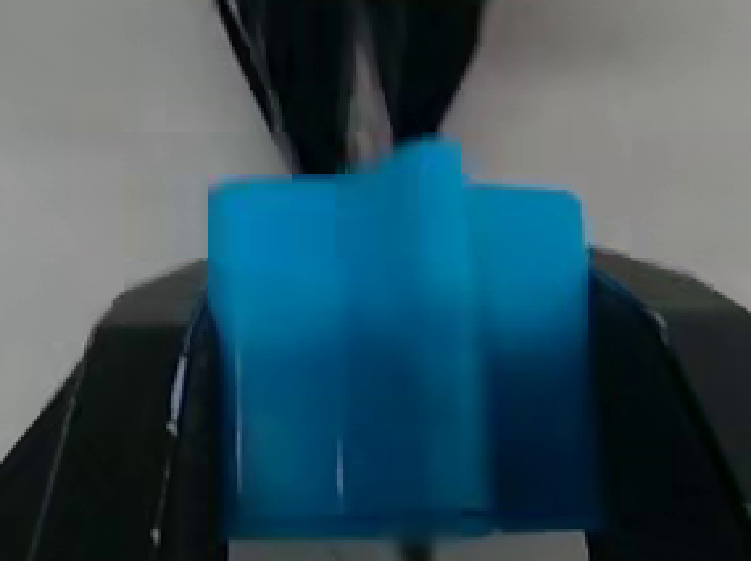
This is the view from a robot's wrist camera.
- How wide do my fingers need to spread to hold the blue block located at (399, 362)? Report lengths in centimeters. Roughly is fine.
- Roughly 3 centimeters
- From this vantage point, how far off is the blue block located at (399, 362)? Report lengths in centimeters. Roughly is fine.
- Roughly 8 centimeters
